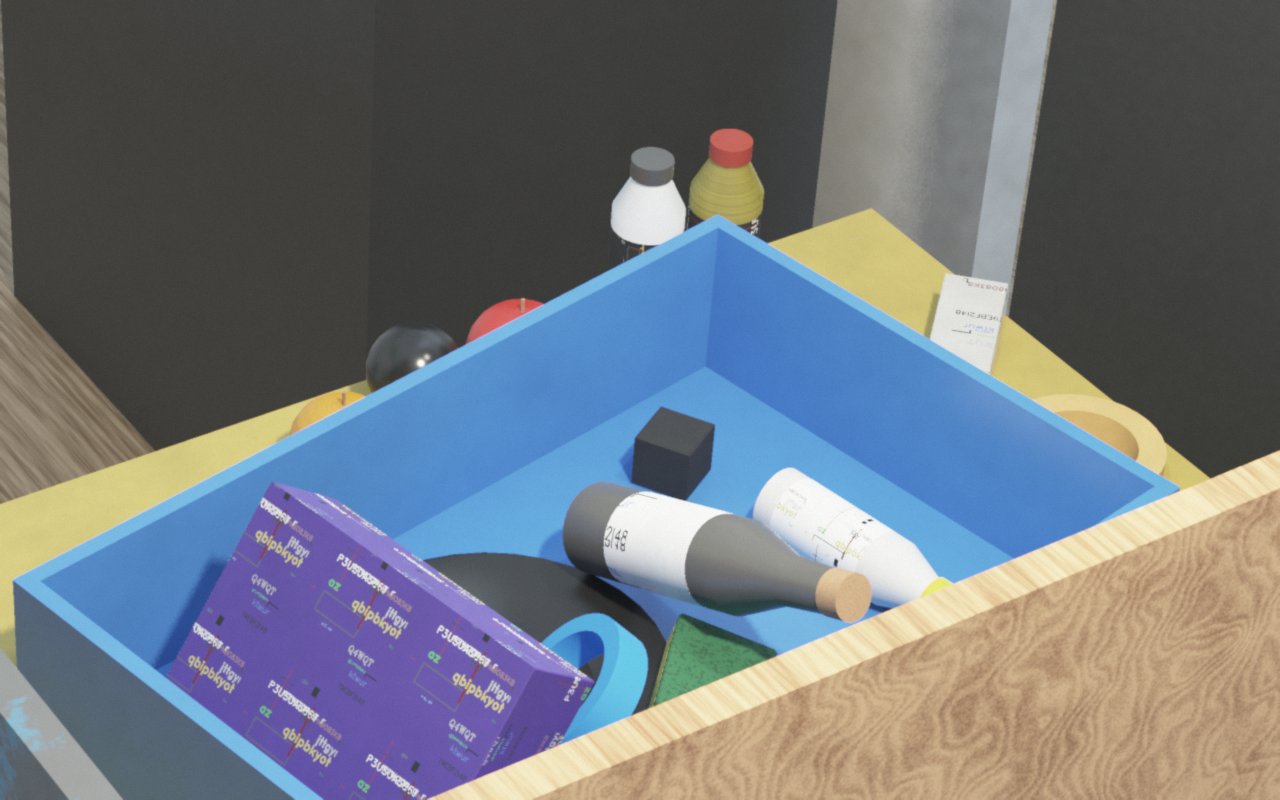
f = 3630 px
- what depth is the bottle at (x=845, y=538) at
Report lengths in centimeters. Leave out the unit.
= 233
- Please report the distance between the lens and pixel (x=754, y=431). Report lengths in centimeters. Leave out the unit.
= 248
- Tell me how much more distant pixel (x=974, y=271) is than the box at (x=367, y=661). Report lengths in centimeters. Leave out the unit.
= 155
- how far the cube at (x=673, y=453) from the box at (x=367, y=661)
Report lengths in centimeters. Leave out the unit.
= 39
